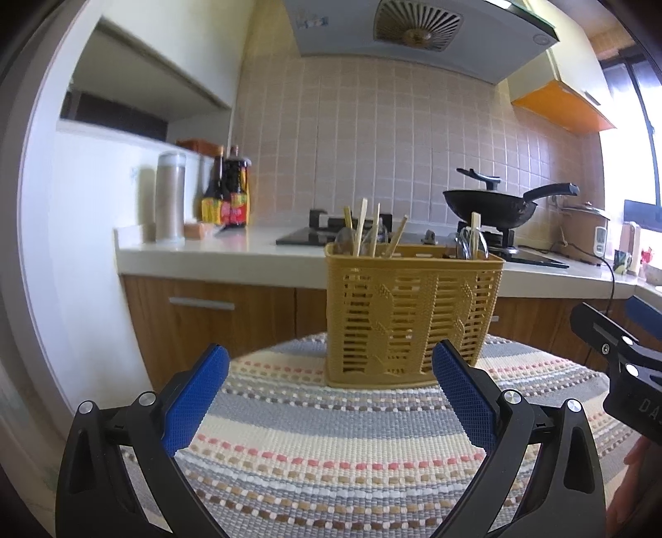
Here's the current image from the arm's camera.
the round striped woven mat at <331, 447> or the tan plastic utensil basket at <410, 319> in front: the round striped woven mat
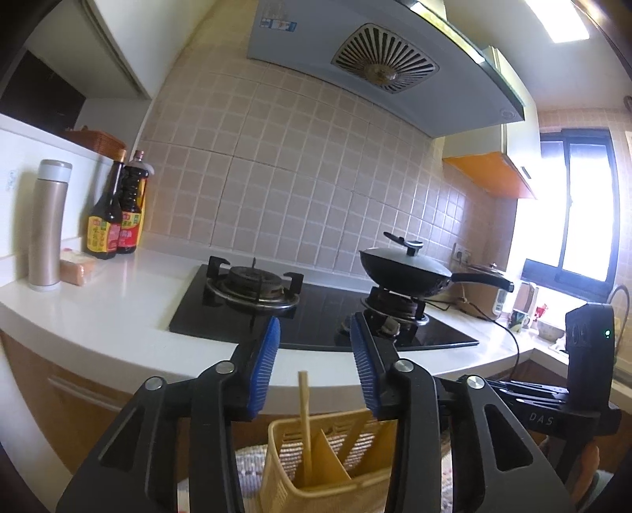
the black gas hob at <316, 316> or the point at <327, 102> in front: the black gas hob at <316, 316>
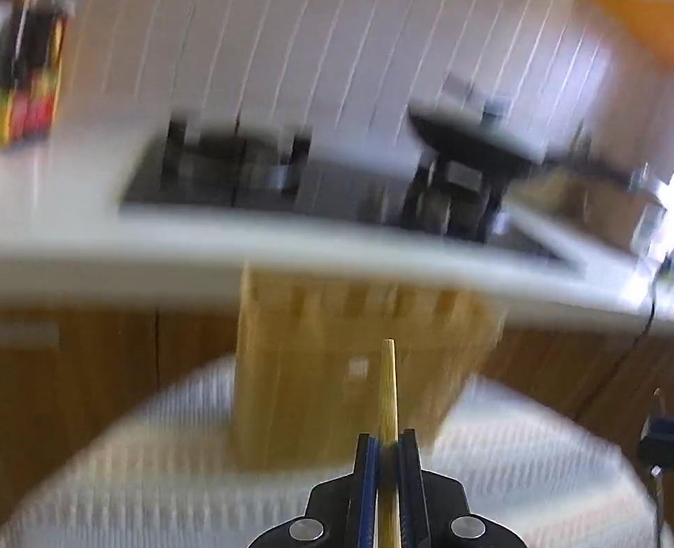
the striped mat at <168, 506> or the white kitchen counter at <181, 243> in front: the striped mat
